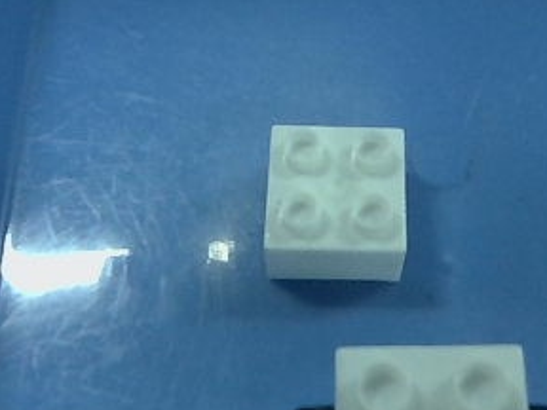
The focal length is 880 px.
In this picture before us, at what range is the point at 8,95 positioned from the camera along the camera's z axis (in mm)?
237

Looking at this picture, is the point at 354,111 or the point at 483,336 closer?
the point at 483,336

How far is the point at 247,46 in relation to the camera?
244 mm

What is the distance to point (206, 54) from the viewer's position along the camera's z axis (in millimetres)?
244

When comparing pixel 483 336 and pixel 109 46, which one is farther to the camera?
pixel 109 46

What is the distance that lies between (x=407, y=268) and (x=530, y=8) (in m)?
0.089

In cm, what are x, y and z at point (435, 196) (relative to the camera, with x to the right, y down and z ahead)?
(4.1, -0.2, 22.1)

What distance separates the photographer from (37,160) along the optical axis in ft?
0.763

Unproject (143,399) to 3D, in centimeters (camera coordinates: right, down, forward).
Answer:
(-2.9, 4.3, 20.5)

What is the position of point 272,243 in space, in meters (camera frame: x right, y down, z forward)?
(0.000, 0.009, 0.198)

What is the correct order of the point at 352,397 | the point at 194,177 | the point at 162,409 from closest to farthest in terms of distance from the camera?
the point at 352,397 → the point at 162,409 → the point at 194,177

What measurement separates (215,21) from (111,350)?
9.5cm

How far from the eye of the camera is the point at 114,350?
0.210m

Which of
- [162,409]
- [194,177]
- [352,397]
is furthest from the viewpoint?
[194,177]

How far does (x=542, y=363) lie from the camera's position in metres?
0.202

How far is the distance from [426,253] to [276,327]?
0.133ft

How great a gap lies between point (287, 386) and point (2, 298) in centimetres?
7.1

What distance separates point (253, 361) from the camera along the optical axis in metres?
0.207

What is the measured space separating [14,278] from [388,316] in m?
0.090

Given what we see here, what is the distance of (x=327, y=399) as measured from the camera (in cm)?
20.2

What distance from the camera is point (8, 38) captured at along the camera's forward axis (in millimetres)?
240

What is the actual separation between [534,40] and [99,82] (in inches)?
4.76
